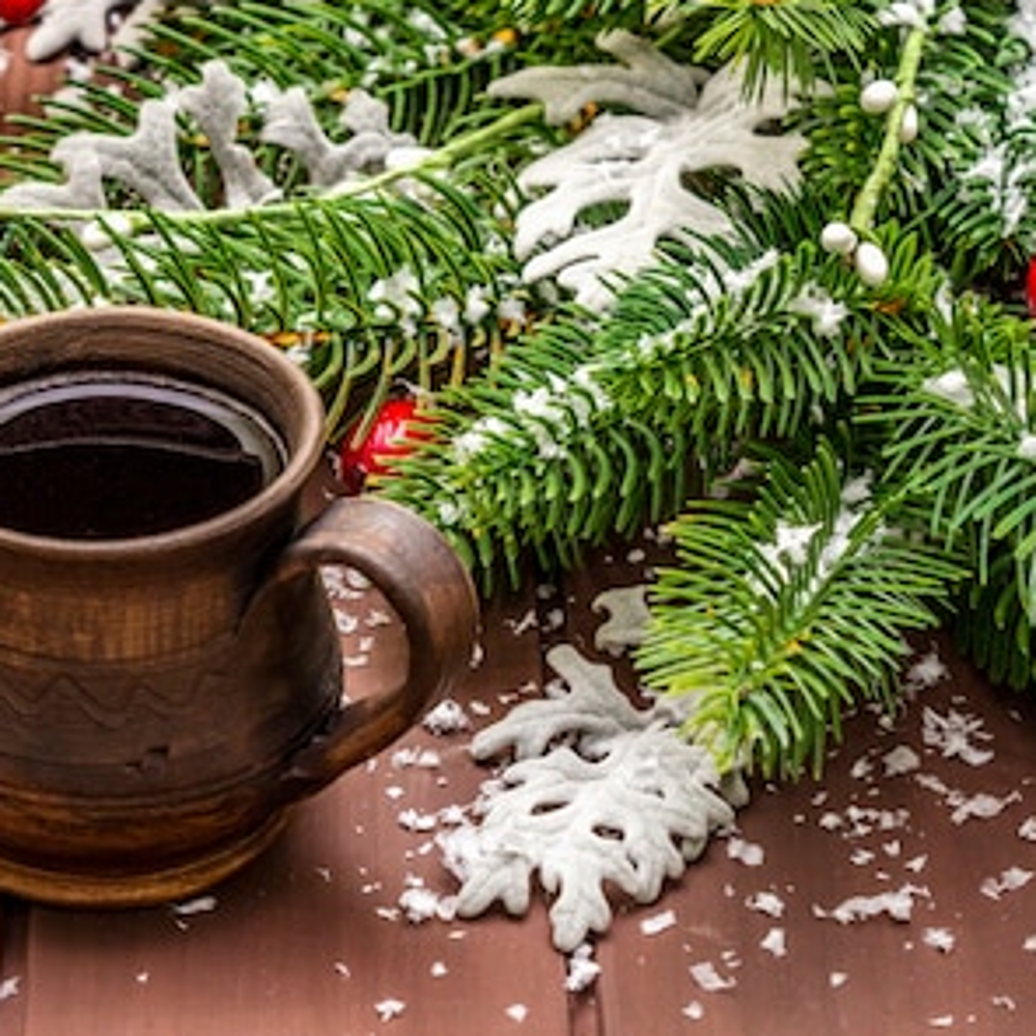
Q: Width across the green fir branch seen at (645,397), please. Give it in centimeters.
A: 3.8 cm
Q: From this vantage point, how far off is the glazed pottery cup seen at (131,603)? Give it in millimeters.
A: 818 mm
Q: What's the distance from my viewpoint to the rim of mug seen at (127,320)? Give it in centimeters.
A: 86.2 cm
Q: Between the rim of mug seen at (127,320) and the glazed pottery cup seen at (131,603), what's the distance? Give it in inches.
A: 2.6 in
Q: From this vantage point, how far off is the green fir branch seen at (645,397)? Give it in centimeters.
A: 87.7 cm
